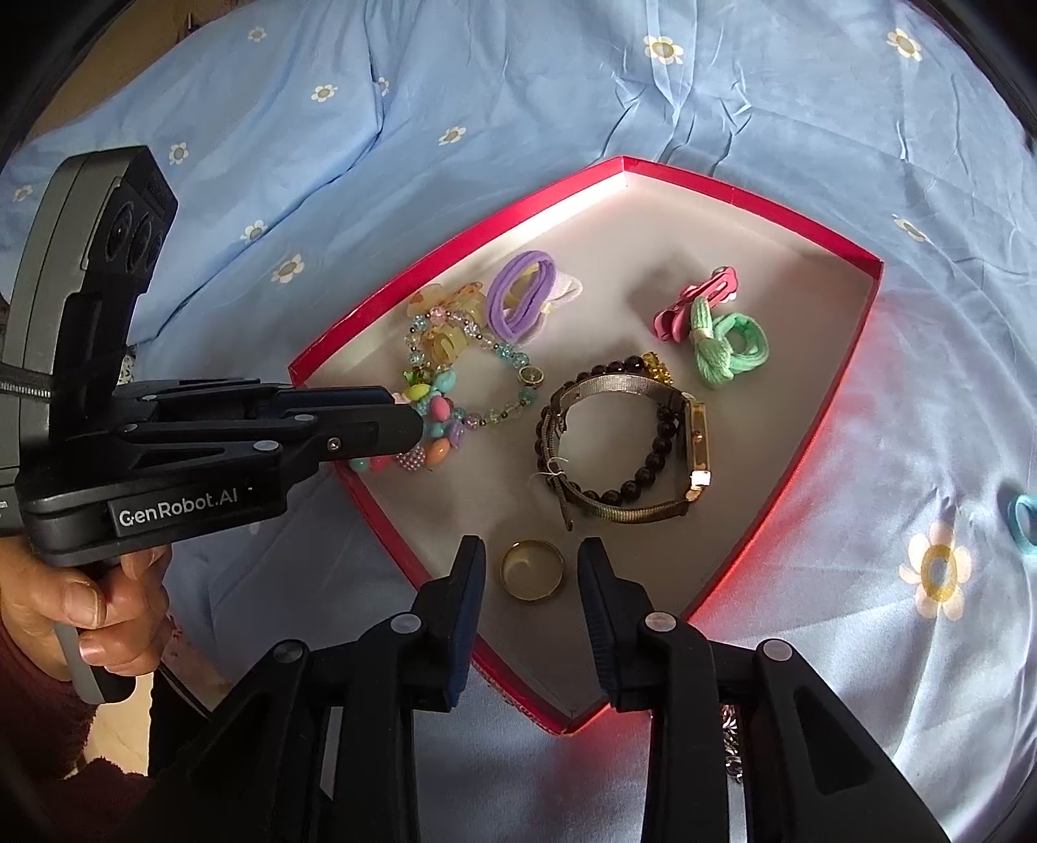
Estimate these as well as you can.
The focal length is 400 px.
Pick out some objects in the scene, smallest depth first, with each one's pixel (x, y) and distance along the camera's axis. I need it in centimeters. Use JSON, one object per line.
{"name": "gold ring", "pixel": [531, 570], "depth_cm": 13.2}
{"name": "green hair tie", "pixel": [717, 364], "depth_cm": 14.1}
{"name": "pink hair clip", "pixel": [673, 323], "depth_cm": 16.3}
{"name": "purple hair tie", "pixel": [511, 328], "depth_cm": 18.7}
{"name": "red and white box", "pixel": [635, 233], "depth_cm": 22.9}

